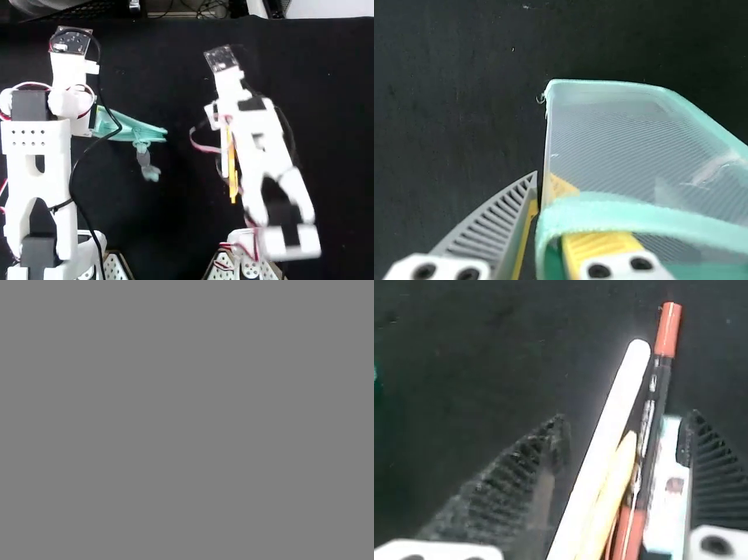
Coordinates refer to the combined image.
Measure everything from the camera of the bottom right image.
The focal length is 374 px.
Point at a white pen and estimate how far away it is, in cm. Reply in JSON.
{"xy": [613, 407], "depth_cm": 18.2}
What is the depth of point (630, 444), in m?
0.182
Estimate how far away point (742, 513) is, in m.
0.089
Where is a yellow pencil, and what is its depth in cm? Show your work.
Position in the image: (608, 502)
Edges: (595, 504), (617, 512)
Apparent span = sqrt((617 - 595)**2 + (512 - 504)**2) = 23 px
Physical span ~ 1.1 cm
Depth = focal length * physical span / apparent span = 374 * 1.1 / 23 = 17.9 cm
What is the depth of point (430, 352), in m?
0.184
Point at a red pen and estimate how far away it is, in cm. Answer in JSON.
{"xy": [664, 336], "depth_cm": 18.5}
